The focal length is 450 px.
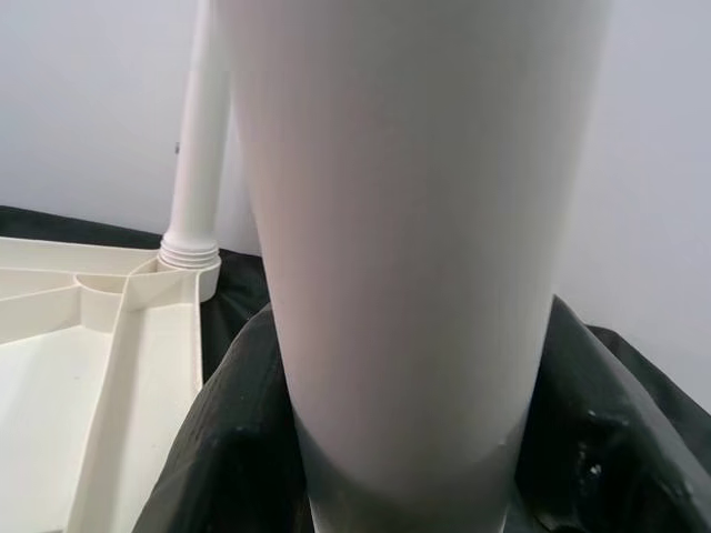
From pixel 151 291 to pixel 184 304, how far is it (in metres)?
0.031

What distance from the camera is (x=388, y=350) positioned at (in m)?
0.051

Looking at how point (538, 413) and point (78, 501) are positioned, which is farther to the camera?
point (78, 501)

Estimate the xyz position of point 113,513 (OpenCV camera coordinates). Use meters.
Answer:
(-0.111, 0.114, 0.200)

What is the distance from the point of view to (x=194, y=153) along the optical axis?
1.247ft

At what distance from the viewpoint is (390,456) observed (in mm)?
55

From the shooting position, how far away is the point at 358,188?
0.168 ft

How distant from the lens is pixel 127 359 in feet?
0.990

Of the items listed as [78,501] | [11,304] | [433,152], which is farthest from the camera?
[11,304]

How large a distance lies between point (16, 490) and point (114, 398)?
2.61 inches

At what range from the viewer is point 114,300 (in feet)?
1.125

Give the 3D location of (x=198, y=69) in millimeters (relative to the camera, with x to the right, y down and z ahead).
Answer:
(-128, -150, 352)

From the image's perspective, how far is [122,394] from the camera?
0.269 meters

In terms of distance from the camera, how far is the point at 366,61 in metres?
0.046

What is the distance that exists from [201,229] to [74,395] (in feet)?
0.568

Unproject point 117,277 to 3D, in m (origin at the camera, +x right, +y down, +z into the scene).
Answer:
(-0.200, 0.014, 0.365)

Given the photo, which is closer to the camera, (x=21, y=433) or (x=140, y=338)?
(x=21, y=433)

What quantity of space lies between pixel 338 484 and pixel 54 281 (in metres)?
0.370

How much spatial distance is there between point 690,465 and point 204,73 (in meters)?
0.382

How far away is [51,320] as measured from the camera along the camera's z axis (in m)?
0.325

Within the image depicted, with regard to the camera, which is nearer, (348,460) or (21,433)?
(348,460)

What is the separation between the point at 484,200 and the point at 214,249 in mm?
386

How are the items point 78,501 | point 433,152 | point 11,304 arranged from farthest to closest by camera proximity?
point 11,304 → point 78,501 → point 433,152
